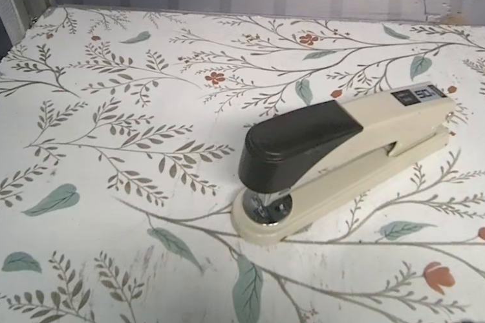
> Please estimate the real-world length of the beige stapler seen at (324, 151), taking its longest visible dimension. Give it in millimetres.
Approx. 144 millimeters
